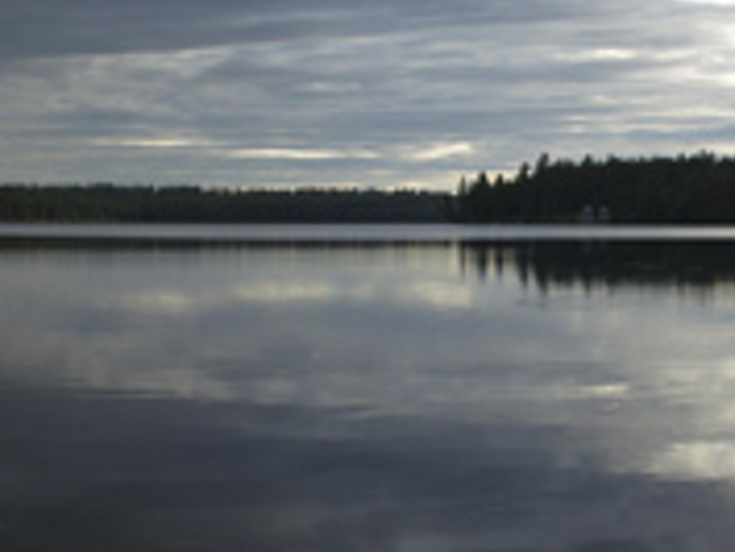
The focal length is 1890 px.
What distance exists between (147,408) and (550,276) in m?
46.7

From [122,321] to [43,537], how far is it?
25.1 meters

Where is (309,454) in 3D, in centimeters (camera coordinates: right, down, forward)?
(-64, 177, 1964)

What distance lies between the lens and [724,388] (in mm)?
28239

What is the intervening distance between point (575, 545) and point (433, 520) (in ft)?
4.07

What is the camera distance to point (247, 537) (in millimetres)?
14711

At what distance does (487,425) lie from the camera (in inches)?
900

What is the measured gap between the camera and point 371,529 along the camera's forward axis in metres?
15.5

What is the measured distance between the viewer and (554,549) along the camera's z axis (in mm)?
15065

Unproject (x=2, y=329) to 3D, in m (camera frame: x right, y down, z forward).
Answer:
(-6.66, 1.03, 35.32)

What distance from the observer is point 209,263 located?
7695 cm

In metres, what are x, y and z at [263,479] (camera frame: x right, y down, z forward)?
(-0.97, 1.83, 17.71)

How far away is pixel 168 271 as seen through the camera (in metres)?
67.2

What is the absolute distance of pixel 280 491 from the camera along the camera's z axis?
17012mm

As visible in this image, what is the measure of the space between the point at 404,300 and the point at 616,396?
2381 cm

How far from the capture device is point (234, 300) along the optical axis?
48.5m
